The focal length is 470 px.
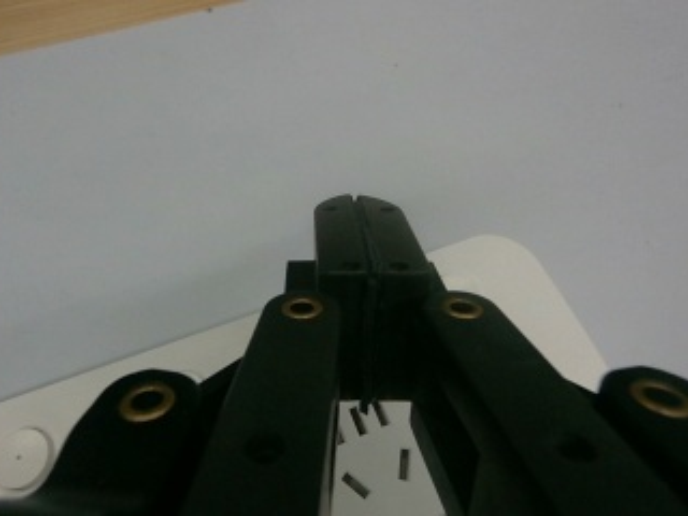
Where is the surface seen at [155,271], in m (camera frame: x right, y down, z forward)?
(-0.073, 0.005, 0.177)

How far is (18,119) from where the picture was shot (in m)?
0.207

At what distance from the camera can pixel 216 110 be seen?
21.7 cm

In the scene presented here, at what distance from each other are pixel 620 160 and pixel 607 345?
0.303ft

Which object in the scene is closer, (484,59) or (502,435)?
(502,435)

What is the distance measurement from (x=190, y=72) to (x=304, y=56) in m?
0.058

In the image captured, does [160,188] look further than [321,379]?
Yes

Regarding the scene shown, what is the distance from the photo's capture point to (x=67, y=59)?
22.6 cm

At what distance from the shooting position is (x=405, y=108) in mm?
226

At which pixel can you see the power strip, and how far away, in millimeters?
(512, 282), 147 millimeters

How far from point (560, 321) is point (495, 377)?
0.089 meters

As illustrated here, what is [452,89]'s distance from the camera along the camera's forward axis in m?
0.233

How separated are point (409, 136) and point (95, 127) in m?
0.144

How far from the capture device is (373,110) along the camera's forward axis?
22.4 centimetres

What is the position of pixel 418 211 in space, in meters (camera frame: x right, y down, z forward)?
(0.031, -0.019, 0.199)

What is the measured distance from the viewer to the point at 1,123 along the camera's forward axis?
0.674 feet

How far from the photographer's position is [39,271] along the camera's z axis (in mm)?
174

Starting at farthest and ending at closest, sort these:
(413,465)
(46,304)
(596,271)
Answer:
1. (596,271)
2. (46,304)
3. (413,465)
